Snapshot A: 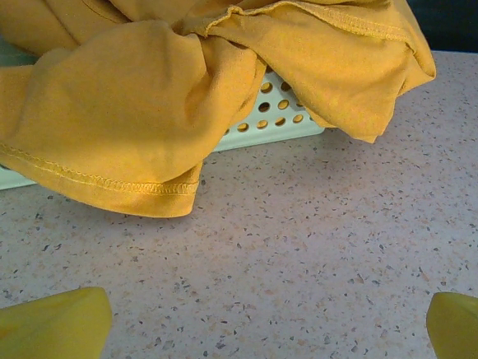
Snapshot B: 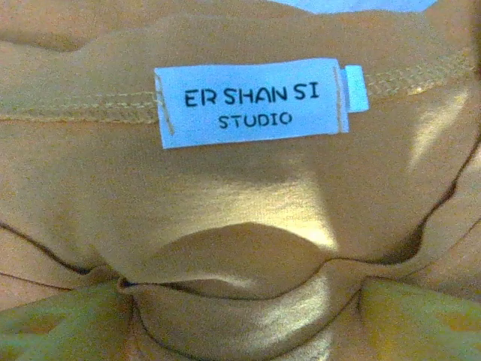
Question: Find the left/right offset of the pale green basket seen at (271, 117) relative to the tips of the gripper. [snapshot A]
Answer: 0.2 centimetres right, roughly.

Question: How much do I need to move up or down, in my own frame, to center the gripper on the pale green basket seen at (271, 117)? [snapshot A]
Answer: Target offset 1.4 centimetres up.

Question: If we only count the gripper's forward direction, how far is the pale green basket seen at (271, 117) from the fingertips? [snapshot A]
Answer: 16.5 centimetres forward.

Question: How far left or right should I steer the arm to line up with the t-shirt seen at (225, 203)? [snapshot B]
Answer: Roughly 0.6 centimetres left.

